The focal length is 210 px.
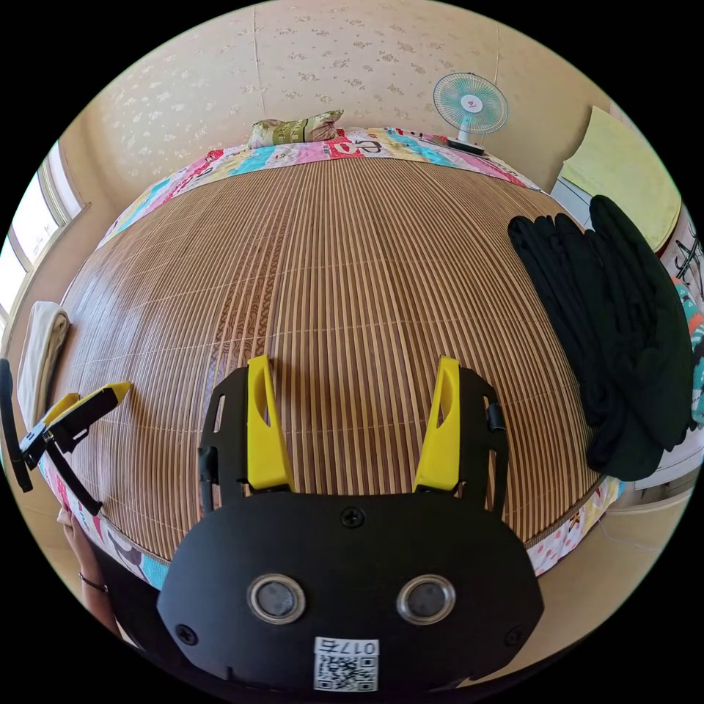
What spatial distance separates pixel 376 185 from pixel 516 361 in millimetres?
422

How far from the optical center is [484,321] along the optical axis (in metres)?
0.201

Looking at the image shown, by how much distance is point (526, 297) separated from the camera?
223 millimetres

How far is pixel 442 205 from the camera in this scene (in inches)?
12.27

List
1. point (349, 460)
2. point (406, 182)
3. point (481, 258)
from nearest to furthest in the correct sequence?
1. point (349, 460)
2. point (481, 258)
3. point (406, 182)

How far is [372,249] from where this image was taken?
0.800 feet

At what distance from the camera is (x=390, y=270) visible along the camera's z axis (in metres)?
0.227

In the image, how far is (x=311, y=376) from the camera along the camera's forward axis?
0.568 feet

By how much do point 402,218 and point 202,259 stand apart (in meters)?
0.325

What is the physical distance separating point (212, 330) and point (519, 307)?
14.65 inches

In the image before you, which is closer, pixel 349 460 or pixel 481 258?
pixel 349 460

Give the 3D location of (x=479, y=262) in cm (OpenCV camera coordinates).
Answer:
(18.0, -14.1, 24.5)

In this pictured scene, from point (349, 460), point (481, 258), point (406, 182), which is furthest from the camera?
point (406, 182)

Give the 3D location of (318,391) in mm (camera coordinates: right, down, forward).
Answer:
(-29, 25, 168)

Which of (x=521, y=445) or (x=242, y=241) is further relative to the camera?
(x=242, y=241)

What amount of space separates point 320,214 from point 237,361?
0.266 m

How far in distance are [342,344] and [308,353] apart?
3.1cm

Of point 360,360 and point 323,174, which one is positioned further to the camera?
point 323,174

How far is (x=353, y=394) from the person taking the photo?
0.167 metres

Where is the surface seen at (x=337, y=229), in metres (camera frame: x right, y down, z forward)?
(-0.023, -0.188, 0.264)

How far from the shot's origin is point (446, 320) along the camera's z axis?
20.0 centimetres

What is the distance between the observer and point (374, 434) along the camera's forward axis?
6.06 inches

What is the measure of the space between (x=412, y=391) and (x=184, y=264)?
0.379m
